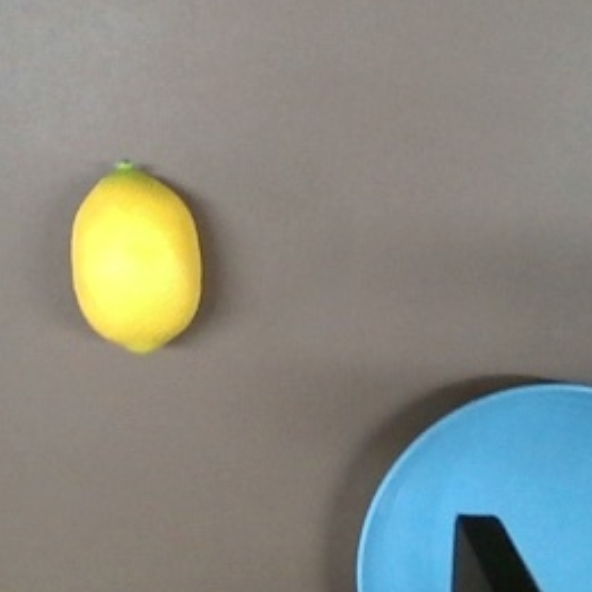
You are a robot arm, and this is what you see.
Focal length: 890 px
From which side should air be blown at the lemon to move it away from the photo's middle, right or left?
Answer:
Right.
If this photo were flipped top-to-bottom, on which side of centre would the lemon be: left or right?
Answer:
Left.
